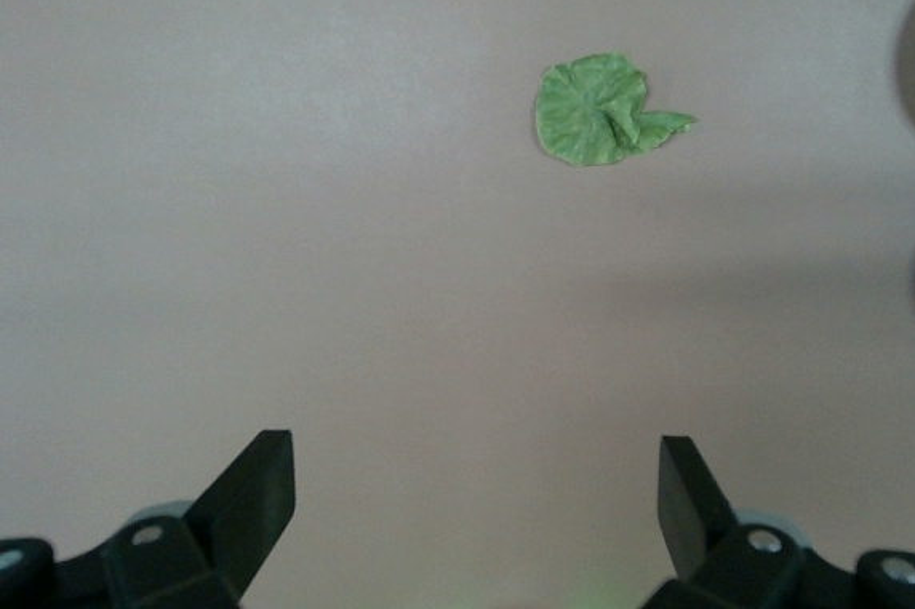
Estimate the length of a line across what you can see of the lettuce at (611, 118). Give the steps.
Physical size: about 10.5 cm
Edges: (593, 55), (623, 158)
Size in the image = sqrt((623 - 593)^2 + (158 - 55)^2) = 107 px
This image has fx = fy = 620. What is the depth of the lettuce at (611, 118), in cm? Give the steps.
Depth = focal length * physical size / size in the image = 620 * 10.5 / 107 = 60.8 cm
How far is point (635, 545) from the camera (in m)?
0.70
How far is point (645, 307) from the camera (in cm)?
64.9
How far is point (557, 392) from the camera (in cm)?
66.8
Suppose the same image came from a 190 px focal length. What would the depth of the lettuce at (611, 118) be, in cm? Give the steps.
Depth = focal length * physical size / size in the image = 190 * 10.5 / 107 = 18.6 cm
